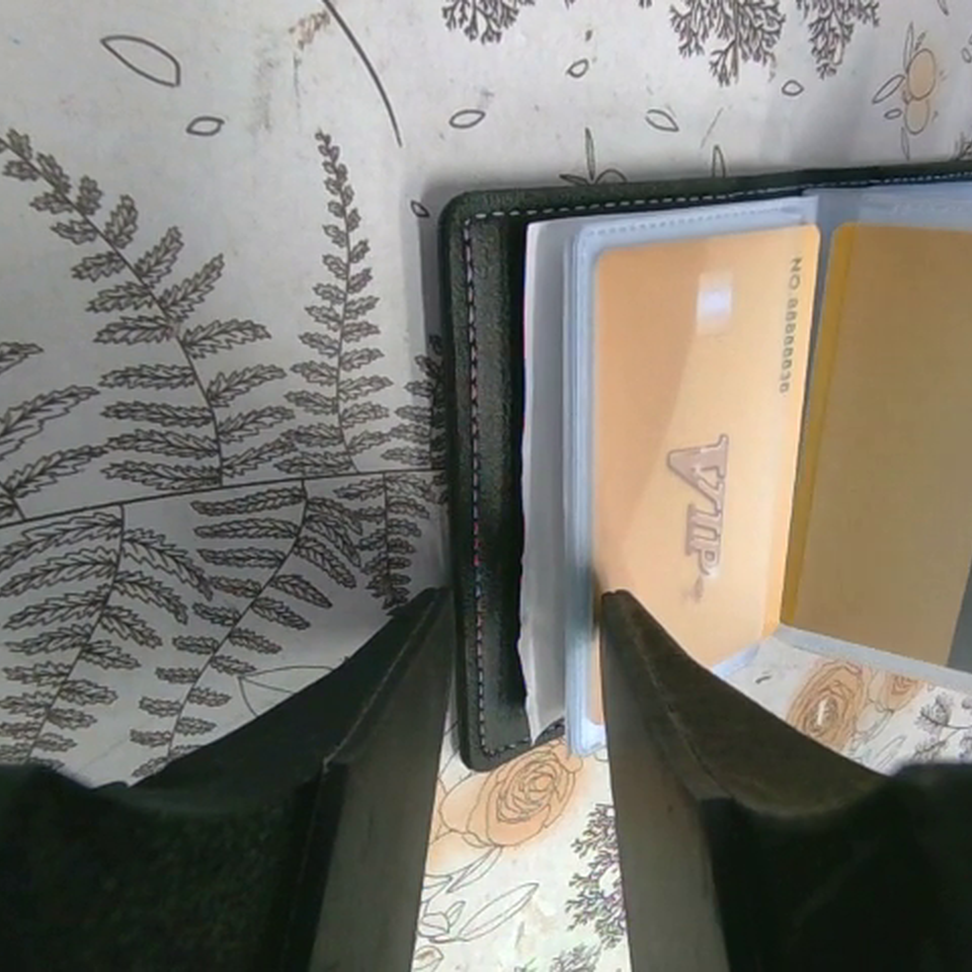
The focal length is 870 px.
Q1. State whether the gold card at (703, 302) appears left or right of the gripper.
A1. right

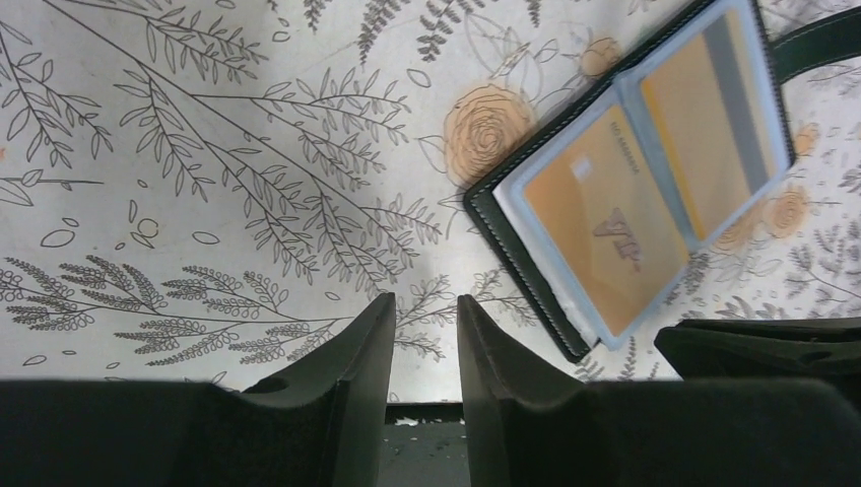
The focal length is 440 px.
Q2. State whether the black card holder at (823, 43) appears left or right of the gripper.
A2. right

